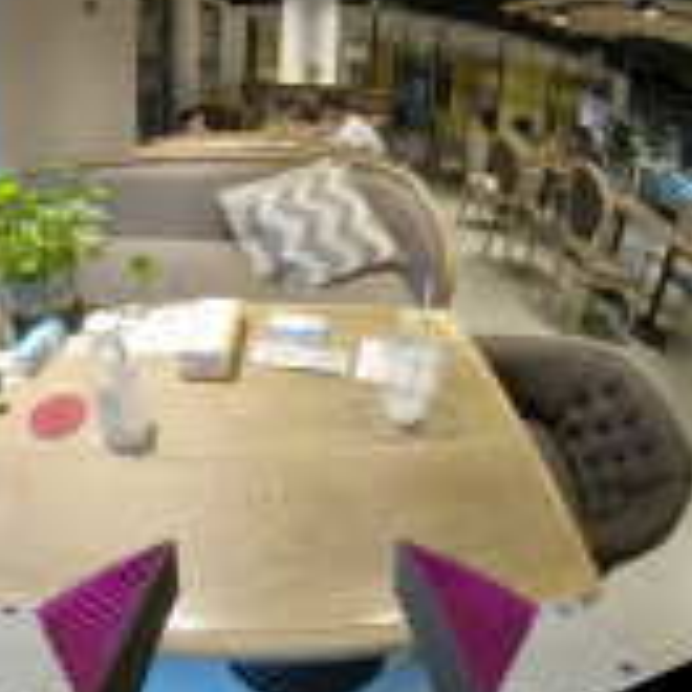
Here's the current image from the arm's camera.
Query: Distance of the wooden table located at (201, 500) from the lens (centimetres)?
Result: 46.0 centimetres
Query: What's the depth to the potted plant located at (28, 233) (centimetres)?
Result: 60.3 centimetres
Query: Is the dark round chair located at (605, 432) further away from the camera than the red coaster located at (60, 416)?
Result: yes
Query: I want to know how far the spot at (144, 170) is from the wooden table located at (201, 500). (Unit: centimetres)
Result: 147.5 centimetres
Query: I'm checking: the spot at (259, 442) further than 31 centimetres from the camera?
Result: yes
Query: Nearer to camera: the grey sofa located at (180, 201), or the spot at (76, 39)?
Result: the grey sofa located at (180, 201)
